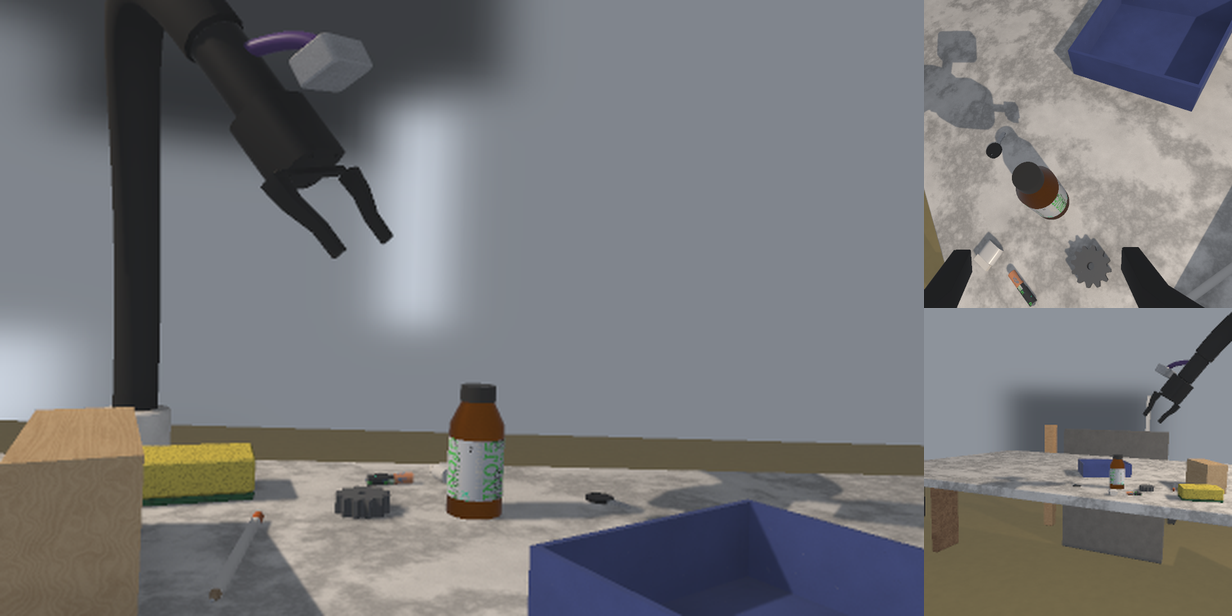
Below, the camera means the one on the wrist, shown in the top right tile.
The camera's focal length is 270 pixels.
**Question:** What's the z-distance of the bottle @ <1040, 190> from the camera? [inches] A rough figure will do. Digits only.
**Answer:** 11

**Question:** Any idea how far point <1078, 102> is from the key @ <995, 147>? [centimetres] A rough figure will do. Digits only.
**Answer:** 14

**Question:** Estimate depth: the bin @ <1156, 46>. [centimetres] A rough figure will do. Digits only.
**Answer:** 43

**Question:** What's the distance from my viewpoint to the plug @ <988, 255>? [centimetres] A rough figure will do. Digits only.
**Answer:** 33

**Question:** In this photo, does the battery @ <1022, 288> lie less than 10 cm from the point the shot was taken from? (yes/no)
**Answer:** No.

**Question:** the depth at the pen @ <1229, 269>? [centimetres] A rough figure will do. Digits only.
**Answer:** 29

